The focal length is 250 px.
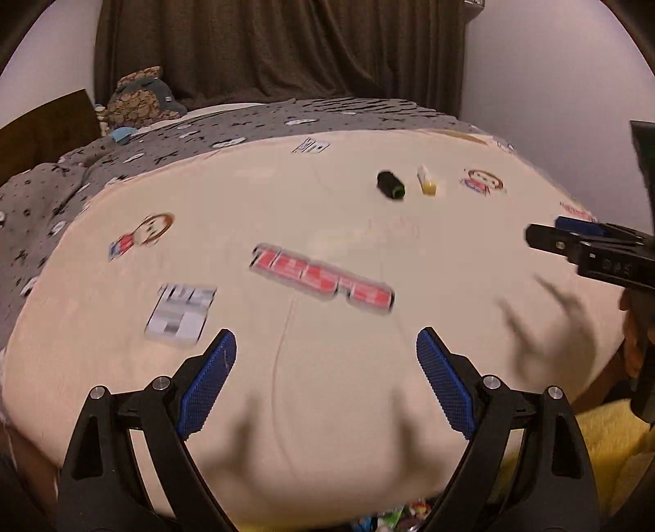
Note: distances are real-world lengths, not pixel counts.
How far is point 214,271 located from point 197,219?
12.1 cm

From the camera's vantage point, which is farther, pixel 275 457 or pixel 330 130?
pixel 330 130

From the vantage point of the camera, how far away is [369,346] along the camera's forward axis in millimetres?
179

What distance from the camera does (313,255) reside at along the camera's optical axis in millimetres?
250

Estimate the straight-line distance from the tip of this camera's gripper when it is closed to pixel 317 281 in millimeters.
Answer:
96

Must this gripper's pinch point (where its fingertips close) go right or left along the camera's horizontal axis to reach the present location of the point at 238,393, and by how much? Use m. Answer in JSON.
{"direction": "left", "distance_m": 0.061}

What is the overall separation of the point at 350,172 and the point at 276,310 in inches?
10.91

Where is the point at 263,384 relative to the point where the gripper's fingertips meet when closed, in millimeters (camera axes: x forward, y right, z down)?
(27, -44, 48)

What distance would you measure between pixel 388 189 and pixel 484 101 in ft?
5.655

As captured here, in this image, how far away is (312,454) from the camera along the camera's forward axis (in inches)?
4.94

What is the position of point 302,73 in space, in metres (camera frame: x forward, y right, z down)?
(1.171, -0.146, -1.118)

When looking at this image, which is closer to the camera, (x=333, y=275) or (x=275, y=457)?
(x=275, y=457)

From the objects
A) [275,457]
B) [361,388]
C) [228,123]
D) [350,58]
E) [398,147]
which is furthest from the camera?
[350,58]

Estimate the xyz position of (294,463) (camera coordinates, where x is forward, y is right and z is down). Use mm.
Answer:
(121, -21, 126)

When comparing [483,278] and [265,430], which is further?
[483,278]

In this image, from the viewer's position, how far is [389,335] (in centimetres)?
18.4

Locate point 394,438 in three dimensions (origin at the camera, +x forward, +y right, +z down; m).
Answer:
(0.131, 0.043, 0.113)

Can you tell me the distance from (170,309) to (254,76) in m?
1.509

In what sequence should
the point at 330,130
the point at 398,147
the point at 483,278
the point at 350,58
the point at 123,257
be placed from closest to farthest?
the point at 483,278
the point at 123,257
the point at 398,147
the point at 330,130
the point at 350,58

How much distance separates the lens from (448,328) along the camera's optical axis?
18.5 centimetres

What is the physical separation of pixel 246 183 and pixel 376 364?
0.336 meters

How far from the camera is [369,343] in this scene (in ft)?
0.590

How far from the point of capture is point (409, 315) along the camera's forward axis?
19.7cm

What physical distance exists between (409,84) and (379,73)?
216mm

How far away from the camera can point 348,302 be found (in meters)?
0.208

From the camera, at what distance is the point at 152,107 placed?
1.016 metres

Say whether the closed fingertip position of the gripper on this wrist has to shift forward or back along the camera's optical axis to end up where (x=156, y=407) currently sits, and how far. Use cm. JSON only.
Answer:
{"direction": "back", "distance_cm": 7.5}
